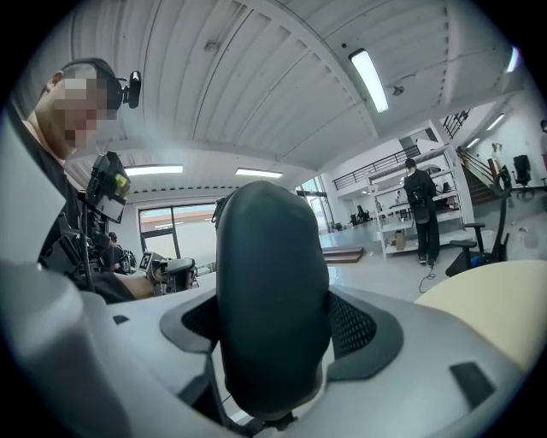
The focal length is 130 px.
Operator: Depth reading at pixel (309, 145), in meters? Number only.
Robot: 2.56
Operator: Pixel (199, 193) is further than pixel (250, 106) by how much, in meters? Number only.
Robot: 1.89
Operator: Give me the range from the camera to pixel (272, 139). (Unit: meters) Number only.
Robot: 2.17
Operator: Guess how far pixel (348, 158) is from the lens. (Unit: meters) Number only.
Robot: 3.06
